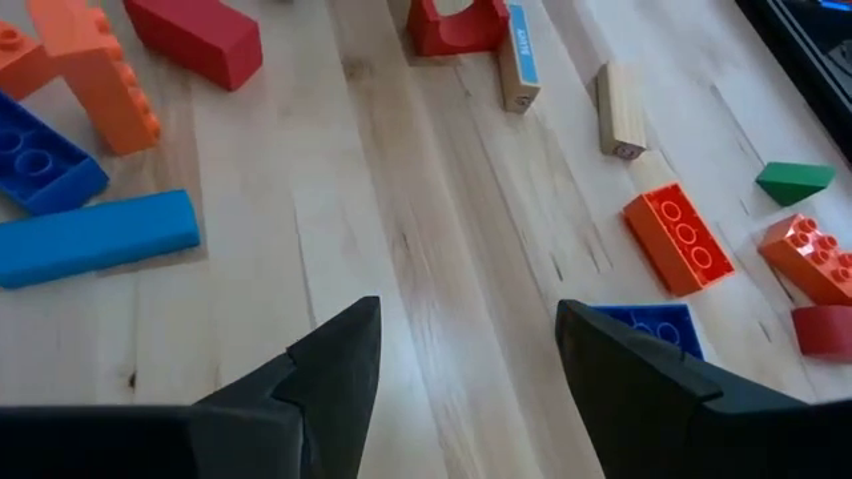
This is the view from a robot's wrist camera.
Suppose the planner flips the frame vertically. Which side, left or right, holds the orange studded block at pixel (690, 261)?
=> Right
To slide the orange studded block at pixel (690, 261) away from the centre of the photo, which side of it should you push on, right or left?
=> Left
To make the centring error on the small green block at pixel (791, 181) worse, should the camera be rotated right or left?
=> Left
